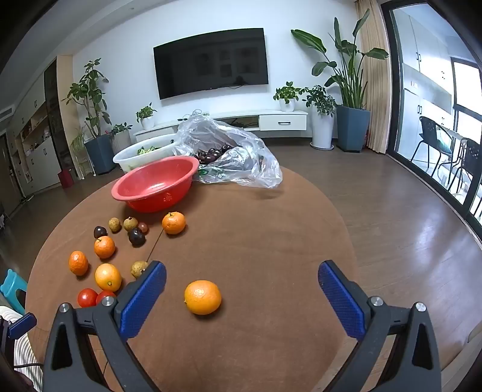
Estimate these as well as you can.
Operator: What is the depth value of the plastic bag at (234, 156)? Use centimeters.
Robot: About 40.1 cm.
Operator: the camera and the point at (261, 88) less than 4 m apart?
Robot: Yes.
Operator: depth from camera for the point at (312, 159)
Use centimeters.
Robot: About 170.8 cm.
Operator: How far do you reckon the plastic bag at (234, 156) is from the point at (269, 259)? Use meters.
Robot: About 0.258 m.
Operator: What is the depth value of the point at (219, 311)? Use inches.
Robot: About 6.7 in.
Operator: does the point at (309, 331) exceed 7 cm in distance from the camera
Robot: Yes.
